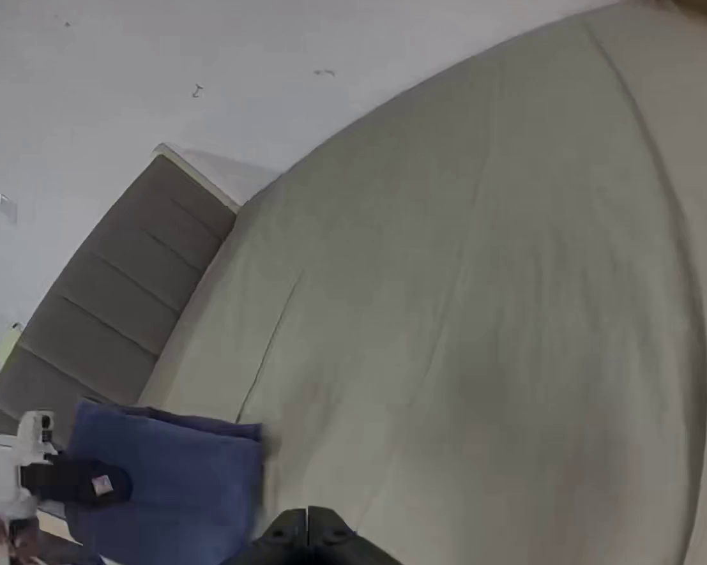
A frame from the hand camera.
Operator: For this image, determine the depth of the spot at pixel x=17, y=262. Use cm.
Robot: The spot at pixel x=17, y=262 sits about 183.7 cm away.
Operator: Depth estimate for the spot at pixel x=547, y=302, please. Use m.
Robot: Approximately 0.269 m.
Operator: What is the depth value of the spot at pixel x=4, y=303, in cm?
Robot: Roughly 239.4 cm from the viewpoint.
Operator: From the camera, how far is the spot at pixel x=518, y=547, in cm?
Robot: I'd estimate 16.4 cm.
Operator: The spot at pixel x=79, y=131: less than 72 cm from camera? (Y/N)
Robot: N
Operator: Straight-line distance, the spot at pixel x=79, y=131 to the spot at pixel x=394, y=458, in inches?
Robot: Best guess: 61.2 in.
